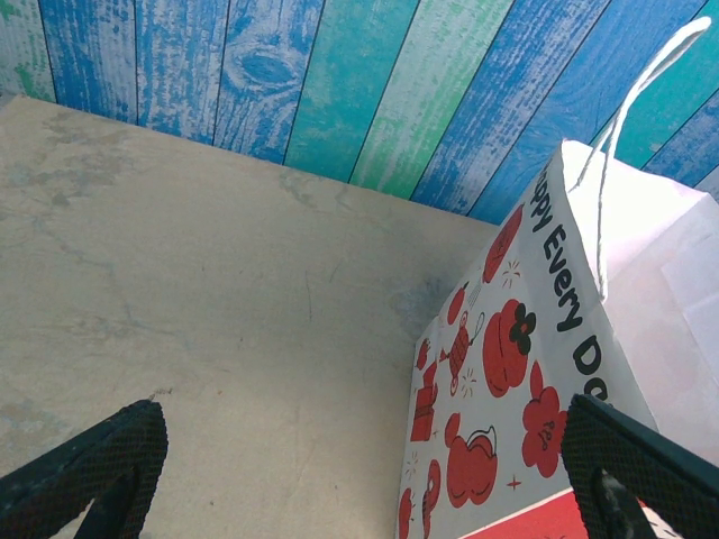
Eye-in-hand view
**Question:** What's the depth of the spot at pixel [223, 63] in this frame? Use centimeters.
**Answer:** 50.7

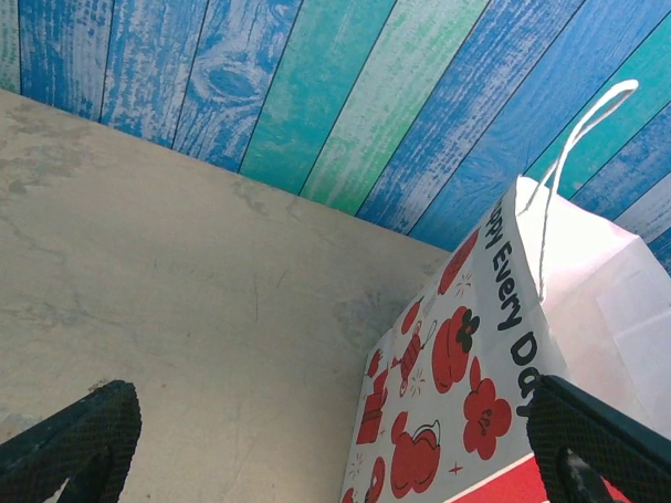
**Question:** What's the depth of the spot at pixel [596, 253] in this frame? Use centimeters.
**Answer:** 34.7

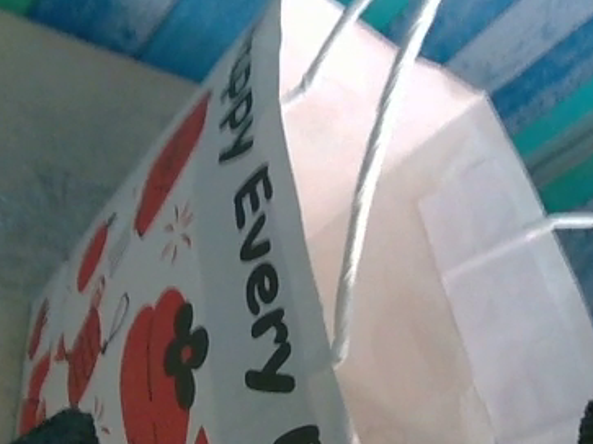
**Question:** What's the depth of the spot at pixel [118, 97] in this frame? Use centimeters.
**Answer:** 52.2

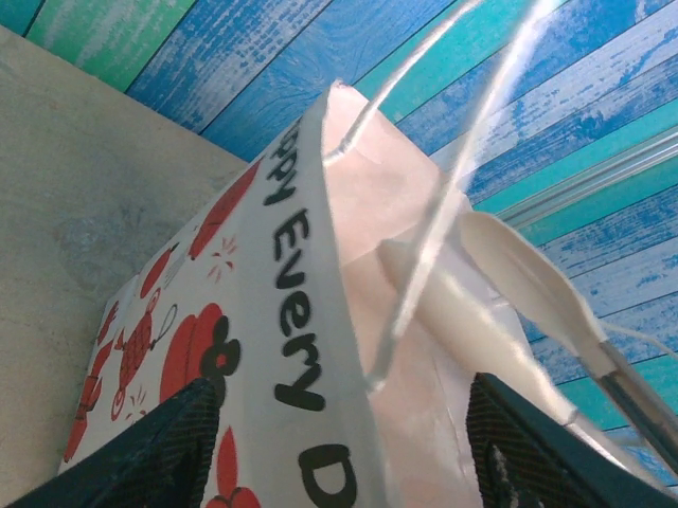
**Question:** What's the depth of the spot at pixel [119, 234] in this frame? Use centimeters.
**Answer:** 36.1

